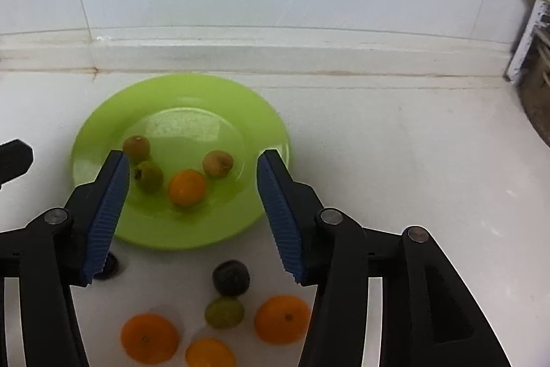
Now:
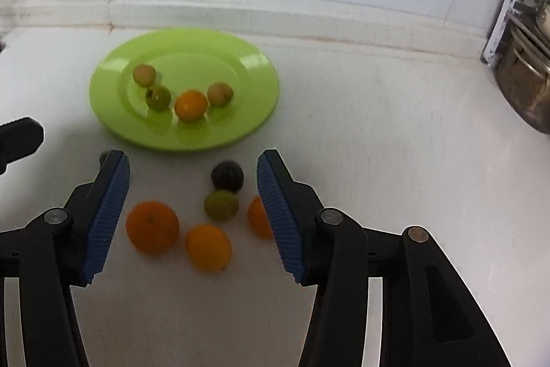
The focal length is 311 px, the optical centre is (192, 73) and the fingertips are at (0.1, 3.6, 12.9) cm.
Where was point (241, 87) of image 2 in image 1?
[244, 153]
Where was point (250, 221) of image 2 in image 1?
[256, 327]
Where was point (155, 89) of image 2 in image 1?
[144, 167]
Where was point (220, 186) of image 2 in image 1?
[224, 292]
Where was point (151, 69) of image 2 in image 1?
[142, 141]
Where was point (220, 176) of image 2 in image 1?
[223, 279]
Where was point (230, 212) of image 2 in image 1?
[234, 321]
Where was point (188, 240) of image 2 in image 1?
[188, 357]
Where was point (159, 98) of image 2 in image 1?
[149, 177]
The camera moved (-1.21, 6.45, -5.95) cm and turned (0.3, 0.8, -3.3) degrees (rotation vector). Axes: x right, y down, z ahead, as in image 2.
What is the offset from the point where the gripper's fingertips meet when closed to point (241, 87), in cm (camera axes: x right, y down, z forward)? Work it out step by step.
Match in image 1: (244, 153)
Lens distortion: small
Corrected for the turn = (244, 153) rotated by (-0.3, -0.8, 3.3) degrees = (235, 157)
Disparity in y = 157 − 87 = 70 px
Pixels from centre = 157 − 73 = 84 px
Depth = (focal length × move down − pixels from centre × move ahead) ÷ disparity = (311 × 6.45 − 84 × (-5.95)) ÷ 70 = (2005.95 − (-499.8)) ÷ 70 = 2505.75 ÷ 70 = 35.8 cm
Right of the camera = (x − centre x) × depth ÷ focal length = (241 − 192) × 35.8 ÷ 311 = 5.6 cm
Down from the camera = (y − centre y) × depth ÷ focal length = (87 − 73) × 35.8 ÷ 311 = 1.6 cm
Offset = (right, down, depth) − fingertips = (5.6, 1.6, 35.8) − (0.1, 3.6, 12.9) = (5.5, -2.0, 22.9) cm
Between the fingers? no
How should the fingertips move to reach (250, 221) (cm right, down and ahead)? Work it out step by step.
Match in image 1: (256, 327)
Lens distortion: too large to triangulate
Depth ≈ 21.3 cm
Right of the camera ≈ 4.3 cm
Down from the camera ≈ 11.2 cm
Offset = (right, down, depth) − fingertips = (4.3, 11.2, 21.3) − (0.1, 3.6, 12.9) = (4.2, 7.6, 8.4) cm
Between the fingers? no
